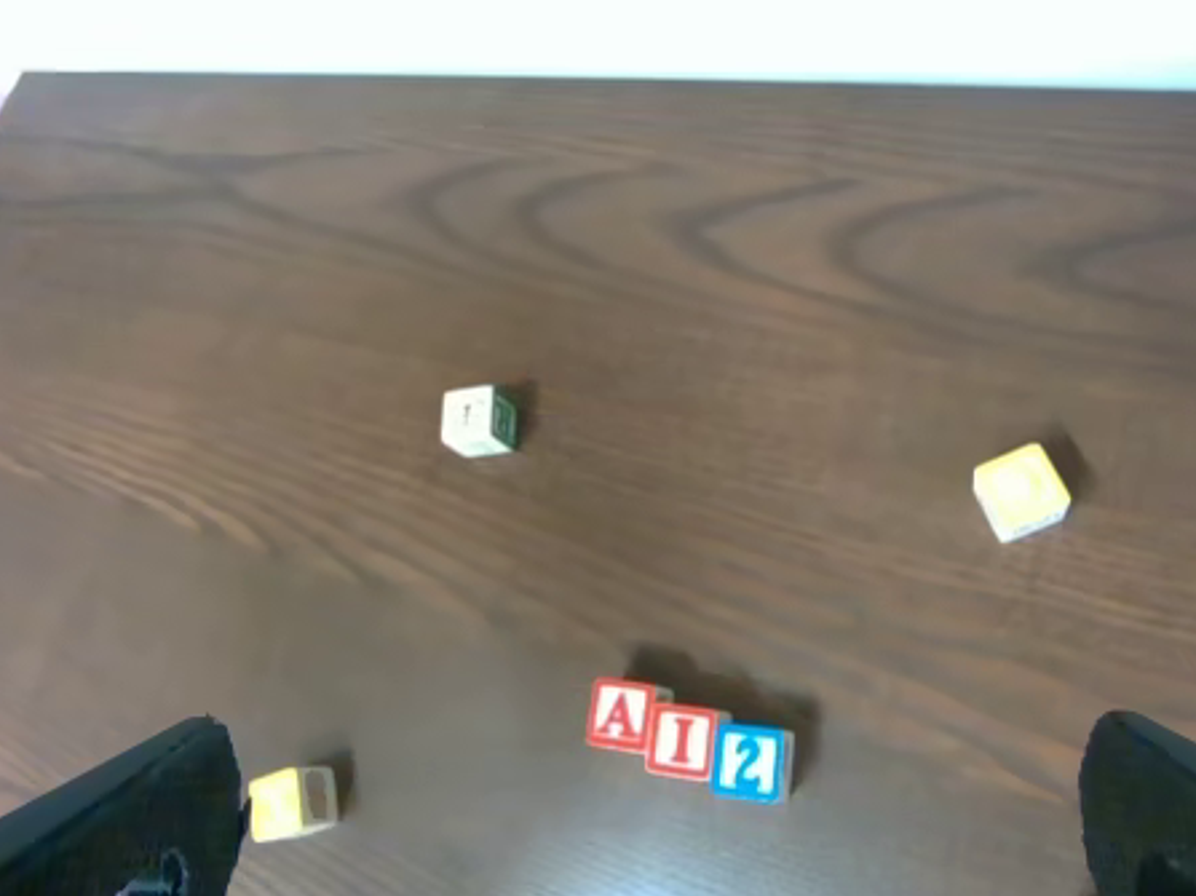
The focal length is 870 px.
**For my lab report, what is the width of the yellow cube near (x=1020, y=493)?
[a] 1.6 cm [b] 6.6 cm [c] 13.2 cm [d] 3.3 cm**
d

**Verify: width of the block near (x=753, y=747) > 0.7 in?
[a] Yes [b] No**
a

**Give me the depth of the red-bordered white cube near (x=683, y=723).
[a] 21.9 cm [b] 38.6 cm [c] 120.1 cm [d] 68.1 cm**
b

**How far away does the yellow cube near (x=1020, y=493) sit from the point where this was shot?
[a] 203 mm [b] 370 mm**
b

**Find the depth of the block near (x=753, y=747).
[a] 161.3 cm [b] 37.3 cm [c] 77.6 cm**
b

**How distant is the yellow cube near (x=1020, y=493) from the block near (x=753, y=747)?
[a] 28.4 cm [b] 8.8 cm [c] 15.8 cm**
c

